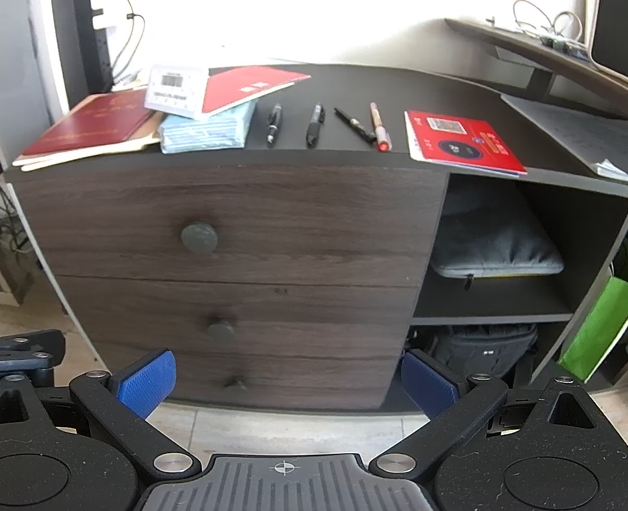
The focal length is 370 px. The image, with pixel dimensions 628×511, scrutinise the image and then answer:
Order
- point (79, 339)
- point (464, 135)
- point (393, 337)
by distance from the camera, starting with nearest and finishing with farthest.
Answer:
point (464, 135)
point (393, 337)
point (79, 339)

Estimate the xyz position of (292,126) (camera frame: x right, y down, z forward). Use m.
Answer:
(-0.024, -0.149, 0.419)

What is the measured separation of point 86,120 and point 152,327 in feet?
1.12

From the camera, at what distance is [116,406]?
7.0 cm

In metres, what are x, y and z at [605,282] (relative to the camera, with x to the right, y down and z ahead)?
(0.610, 0.050, 0.607)

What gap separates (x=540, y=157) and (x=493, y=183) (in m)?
0.36

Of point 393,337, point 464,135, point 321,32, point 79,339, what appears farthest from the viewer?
point 79,339

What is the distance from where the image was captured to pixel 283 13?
2.157ft

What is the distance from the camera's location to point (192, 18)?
2.140 feet

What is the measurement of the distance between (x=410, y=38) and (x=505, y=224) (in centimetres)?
42.9

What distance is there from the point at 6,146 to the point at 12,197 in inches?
13.81

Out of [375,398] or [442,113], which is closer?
[442,113]

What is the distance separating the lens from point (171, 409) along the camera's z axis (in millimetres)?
752

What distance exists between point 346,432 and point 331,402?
3.58 inches

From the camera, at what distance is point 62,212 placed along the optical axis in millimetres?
423

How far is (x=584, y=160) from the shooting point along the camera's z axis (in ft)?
1.30

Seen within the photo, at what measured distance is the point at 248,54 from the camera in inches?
28.23

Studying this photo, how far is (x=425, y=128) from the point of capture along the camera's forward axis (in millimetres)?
430

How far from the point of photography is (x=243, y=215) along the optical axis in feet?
1.41

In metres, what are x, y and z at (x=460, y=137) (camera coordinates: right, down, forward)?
(0.178, -0.142, 0.415)

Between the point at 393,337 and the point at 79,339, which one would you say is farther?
the point at 79,339

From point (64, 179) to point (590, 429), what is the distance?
51.7cm

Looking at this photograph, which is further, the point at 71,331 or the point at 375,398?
the point at 71,331
